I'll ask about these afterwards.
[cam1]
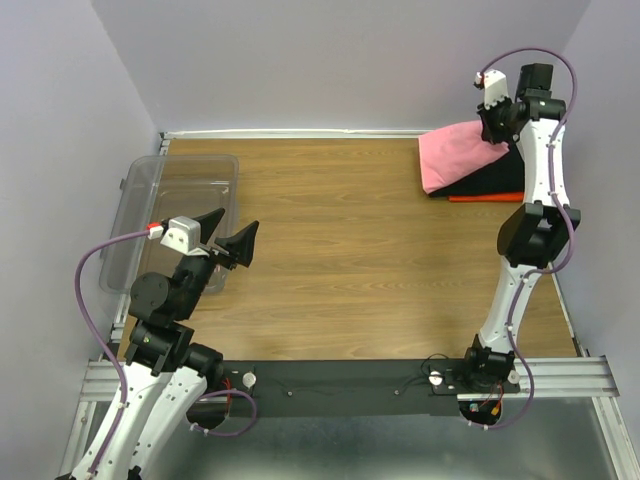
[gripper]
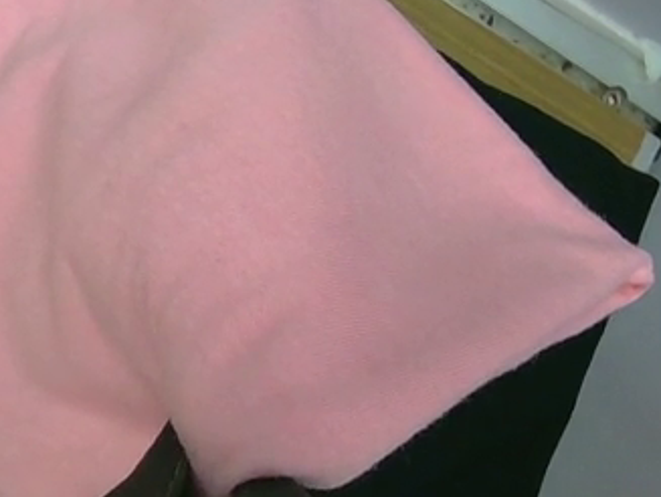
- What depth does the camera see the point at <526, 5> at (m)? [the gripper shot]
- 0.412 meters
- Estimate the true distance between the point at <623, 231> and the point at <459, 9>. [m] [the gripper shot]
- 0.132 meters
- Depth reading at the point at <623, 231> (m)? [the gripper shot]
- 0.359 meters
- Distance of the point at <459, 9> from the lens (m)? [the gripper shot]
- 0.402 meters
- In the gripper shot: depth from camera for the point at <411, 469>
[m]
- 0.328 meters
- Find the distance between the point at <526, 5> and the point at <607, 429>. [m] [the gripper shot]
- 0.210 meters
